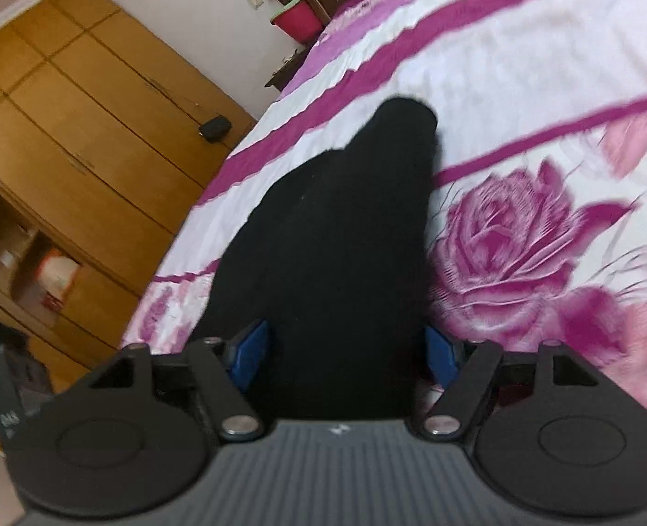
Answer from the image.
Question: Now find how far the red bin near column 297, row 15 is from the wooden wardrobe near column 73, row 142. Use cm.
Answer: 152.9

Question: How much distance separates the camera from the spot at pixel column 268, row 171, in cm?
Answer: 49.6

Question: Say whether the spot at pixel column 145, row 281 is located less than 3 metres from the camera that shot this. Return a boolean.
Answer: true

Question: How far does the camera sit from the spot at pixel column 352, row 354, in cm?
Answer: 12.2

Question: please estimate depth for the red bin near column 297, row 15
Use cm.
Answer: 157.1

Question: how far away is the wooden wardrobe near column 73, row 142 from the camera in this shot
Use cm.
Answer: 158.4

